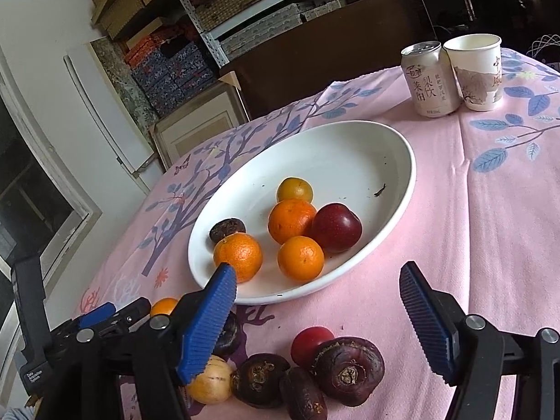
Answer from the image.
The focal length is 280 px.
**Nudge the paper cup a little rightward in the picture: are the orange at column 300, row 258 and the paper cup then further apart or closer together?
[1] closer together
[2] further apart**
2

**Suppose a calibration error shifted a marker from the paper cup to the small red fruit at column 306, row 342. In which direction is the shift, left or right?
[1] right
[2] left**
2

